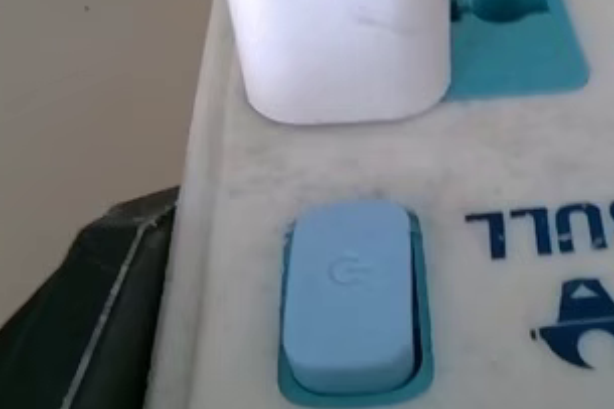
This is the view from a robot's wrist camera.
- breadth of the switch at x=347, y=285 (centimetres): 1.1
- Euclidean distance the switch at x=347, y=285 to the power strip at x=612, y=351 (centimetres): 2.4
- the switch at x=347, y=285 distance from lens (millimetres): 70
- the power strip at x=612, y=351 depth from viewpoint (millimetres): 68
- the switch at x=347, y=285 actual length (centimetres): 1.7
